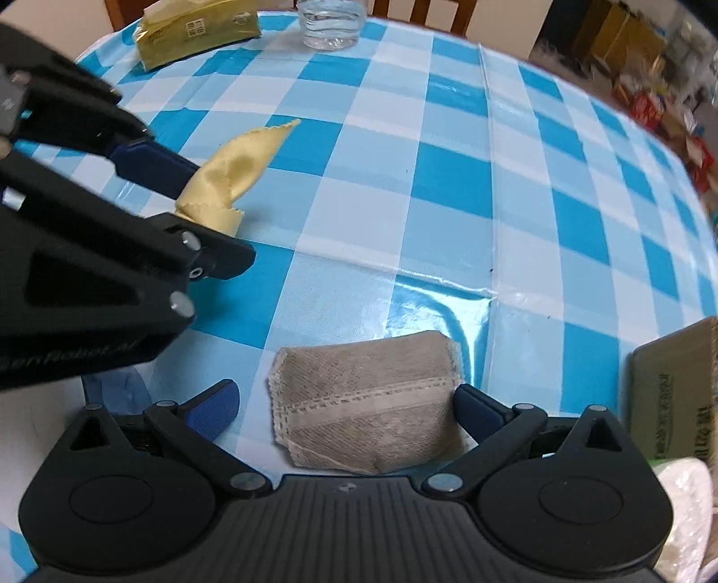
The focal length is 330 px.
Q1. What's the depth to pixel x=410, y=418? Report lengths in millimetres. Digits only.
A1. 135

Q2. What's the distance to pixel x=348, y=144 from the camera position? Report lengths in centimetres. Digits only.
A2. 20.8

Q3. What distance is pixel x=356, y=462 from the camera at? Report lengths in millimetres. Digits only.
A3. 131

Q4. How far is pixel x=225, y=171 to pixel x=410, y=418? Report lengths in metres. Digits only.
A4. 0.130

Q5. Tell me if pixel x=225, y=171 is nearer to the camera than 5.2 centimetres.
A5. No.

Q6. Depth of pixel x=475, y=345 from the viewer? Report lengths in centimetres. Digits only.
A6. 16.5

